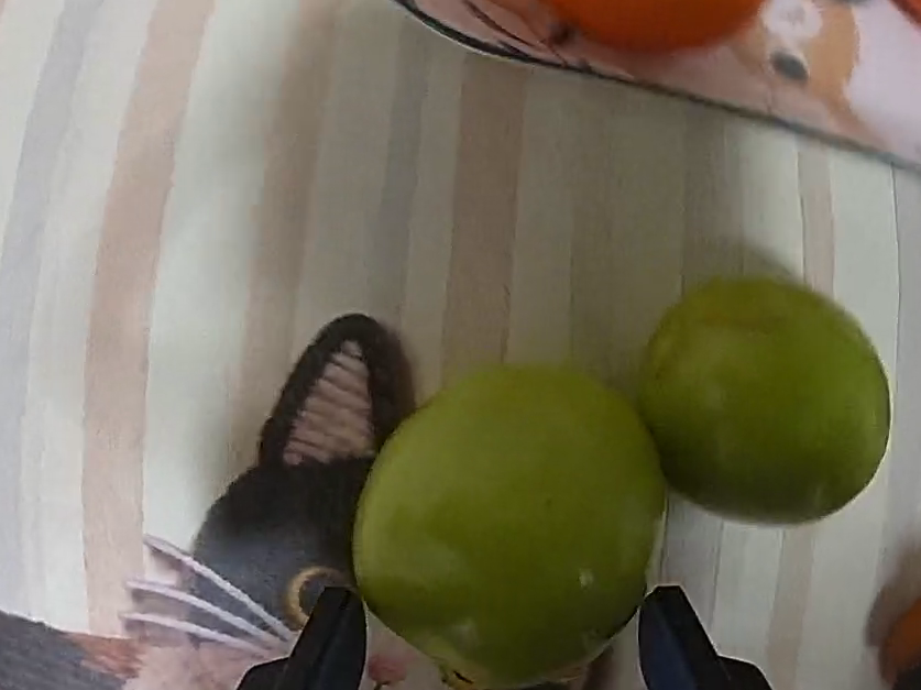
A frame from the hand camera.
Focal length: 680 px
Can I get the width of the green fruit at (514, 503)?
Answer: Approx. 5.3 centimetres
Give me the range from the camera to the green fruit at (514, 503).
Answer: Approx. 10.7 centimetres
